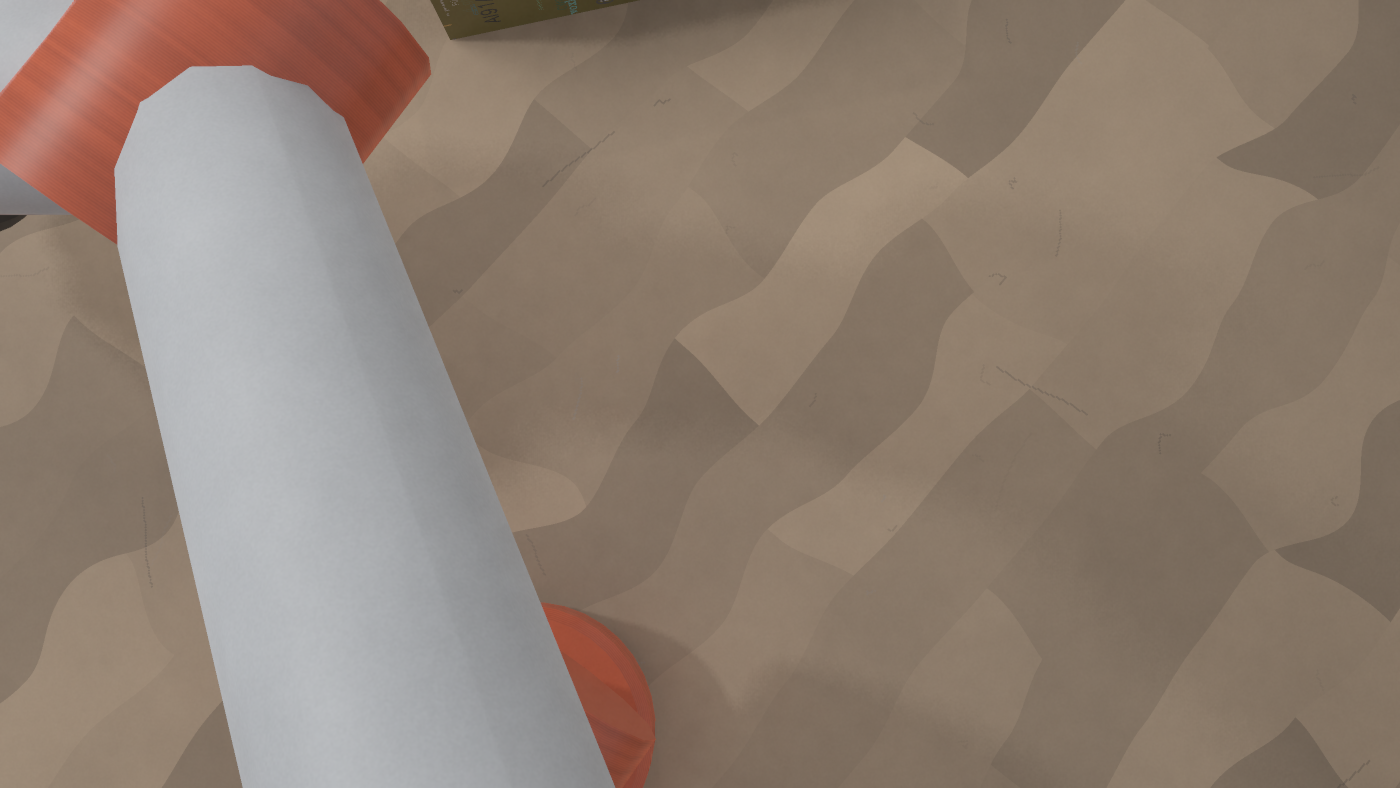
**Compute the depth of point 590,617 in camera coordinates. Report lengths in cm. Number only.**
48.0

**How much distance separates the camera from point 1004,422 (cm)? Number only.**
49.4

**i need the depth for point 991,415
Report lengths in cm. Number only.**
49.5

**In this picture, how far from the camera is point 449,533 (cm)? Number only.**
21.0

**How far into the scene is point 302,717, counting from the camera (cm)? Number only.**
18.8

